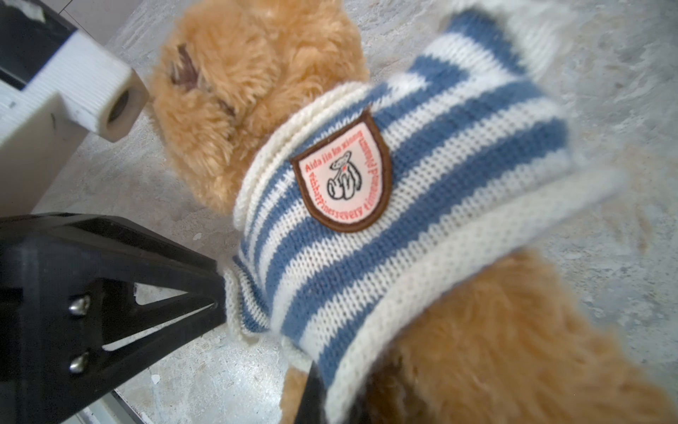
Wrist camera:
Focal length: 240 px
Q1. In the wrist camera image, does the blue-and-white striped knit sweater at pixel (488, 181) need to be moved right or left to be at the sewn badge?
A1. Left.

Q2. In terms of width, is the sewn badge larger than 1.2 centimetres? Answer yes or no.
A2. Yes.

